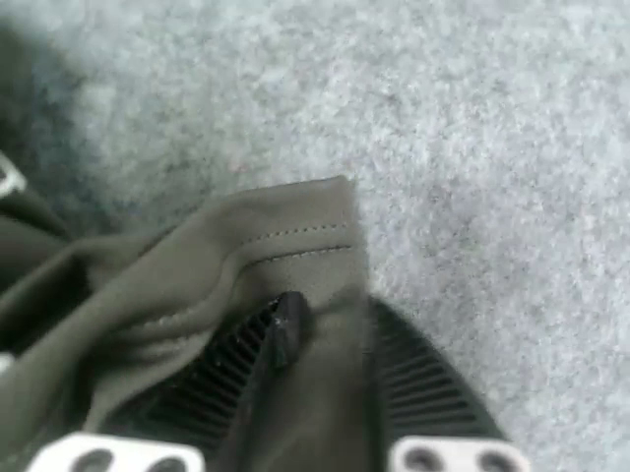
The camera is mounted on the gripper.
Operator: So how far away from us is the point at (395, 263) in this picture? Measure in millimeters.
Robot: 129 mm or so.
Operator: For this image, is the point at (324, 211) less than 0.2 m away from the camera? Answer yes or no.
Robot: yes
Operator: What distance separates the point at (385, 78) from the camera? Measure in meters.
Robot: Somewhere near 0.124 m.
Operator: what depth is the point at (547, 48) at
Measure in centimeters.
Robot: Maybe 13.6 cm.
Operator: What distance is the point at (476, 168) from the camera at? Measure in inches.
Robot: It's about 5.2 in away.
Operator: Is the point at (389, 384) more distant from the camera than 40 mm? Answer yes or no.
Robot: yes
